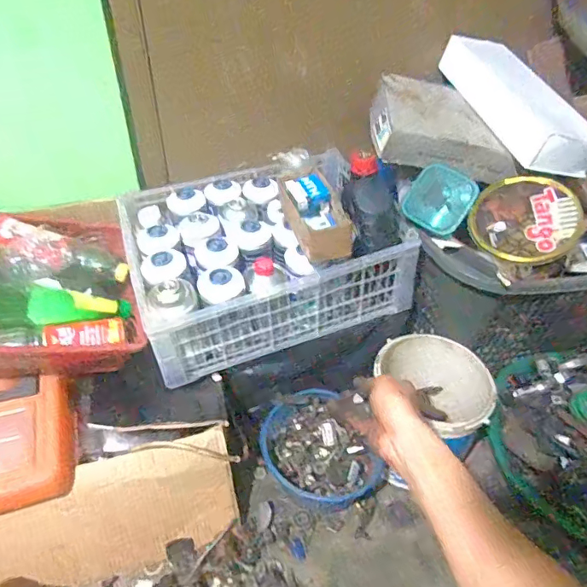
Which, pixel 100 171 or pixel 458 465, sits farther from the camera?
pixel 100 171

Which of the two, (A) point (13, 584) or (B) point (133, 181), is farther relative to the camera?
(B) point (133, 181)

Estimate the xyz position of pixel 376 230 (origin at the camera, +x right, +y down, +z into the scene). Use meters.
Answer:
(0.121, -0.092, 0.704)

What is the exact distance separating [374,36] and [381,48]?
25 mm

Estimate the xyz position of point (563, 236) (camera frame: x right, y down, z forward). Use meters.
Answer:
(0.368, -0.077, 0.657)

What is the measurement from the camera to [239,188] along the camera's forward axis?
2.716ft

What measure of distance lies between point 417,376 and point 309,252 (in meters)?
0.378

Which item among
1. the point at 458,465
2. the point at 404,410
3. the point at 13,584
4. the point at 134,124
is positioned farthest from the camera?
the point at 134,124

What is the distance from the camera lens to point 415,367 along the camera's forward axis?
900 millimetres

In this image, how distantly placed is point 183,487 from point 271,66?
71.8cm

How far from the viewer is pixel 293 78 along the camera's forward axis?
883 millimetres

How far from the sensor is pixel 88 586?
26.87 inches

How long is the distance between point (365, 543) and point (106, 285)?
0.566 meters

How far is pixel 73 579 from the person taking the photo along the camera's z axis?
0.679 m

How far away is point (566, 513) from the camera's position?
67.4 centimetres

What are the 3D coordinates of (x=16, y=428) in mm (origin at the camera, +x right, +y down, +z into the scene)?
(-367, 179, 639)

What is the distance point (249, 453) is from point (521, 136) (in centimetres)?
65.0

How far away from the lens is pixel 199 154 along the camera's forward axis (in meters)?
0.874

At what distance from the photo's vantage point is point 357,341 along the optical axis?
2.724 ft

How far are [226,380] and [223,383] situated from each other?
10mm

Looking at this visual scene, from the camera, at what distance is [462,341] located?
2.667 feet

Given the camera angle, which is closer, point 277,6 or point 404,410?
point 404,410

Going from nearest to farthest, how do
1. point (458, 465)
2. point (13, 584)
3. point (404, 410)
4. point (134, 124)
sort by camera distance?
point (458, 465) < point (404, 410) < point (13, 584) < point (134, 124)
